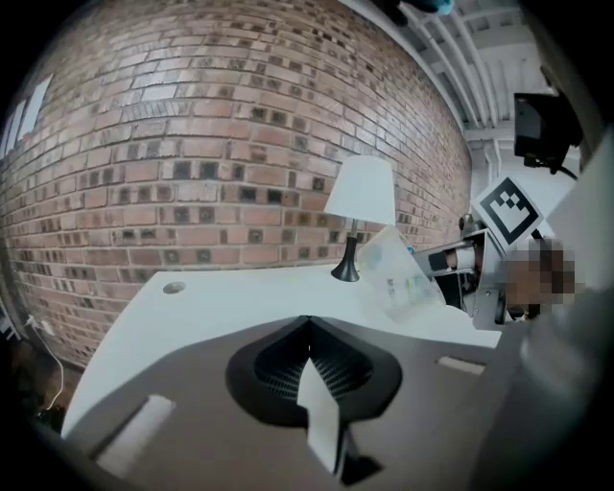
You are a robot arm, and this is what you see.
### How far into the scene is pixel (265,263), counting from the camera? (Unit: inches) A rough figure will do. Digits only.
18

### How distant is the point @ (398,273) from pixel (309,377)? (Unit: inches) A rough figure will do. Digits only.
7

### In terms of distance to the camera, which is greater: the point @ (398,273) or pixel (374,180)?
pixel (374,180)

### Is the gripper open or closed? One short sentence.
The gripper's black fingers look closed, with their tips together.

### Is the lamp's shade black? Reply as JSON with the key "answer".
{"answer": "no"}

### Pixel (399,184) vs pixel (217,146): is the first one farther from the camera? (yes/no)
Yes.

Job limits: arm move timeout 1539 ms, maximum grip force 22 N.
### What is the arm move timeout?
1539 ms

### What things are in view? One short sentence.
A lamp with a white shade, a white table, a brick wall, a black-and-white marker, a clear container and a black gripper are in view.

